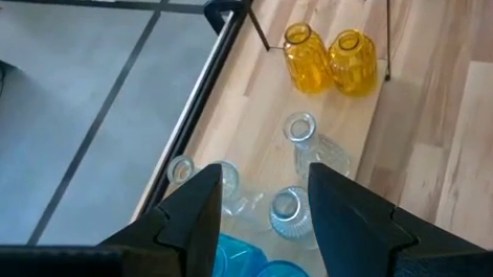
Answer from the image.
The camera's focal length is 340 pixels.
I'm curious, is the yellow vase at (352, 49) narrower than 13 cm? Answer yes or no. yes
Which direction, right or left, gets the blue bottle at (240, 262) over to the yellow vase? right
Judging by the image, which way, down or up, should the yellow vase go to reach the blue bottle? down
